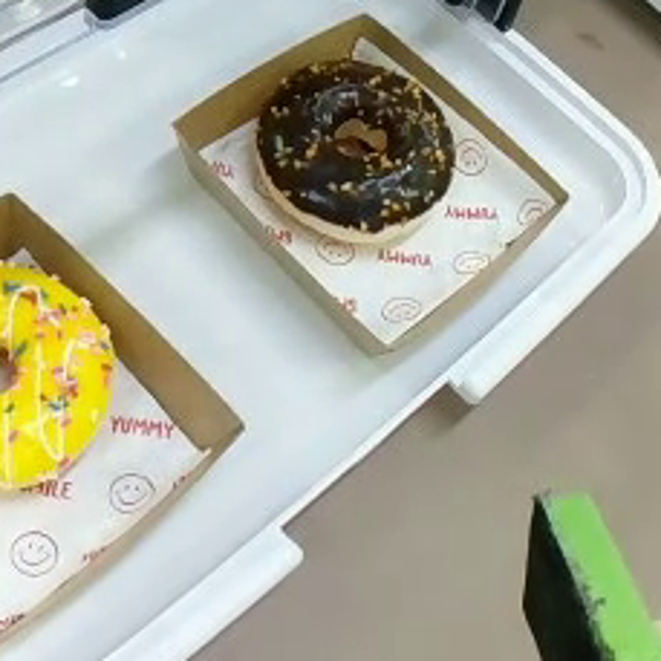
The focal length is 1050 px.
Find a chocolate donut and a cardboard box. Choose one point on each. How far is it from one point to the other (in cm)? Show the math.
Chocolate donut: pixel (353, 145), depth ≈ 47.8 cm
Cardboard box: pixel (238, 102), depth ≈ 48.6 cm
Difference in the image plane ≈ 5.7 cm
Depth difference = 48.6 − 47.8 = 0.8 cm
Total distance = √(difference in the image plane² + depth difference²) = √(5.7² + 0.8²) = 5.8 cm
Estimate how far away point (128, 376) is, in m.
0.427
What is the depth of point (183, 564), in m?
0.388
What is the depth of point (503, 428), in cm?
44.5
